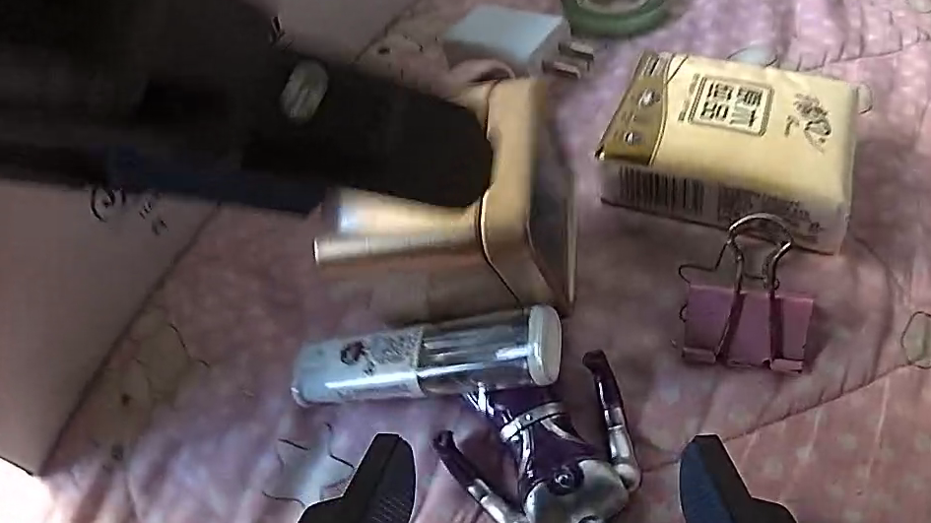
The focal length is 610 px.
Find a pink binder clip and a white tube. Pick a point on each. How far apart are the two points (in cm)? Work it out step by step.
Pink binder clip: pixel (748, 312), depth ≈ 14.9 cm
White tube: pixel (428, 365), depth ≈ 14.7 cm
Gap across the image ≈ 8.2 cm
Depth gap = 14.9 - 14.7 = 0.2 cm
Distance = √(gap across the image² + depth gap²) = √(8.2² + 0.2²) = 8.2 cm
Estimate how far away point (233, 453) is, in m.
0.163
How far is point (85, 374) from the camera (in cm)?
18.4
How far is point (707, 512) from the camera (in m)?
0.099
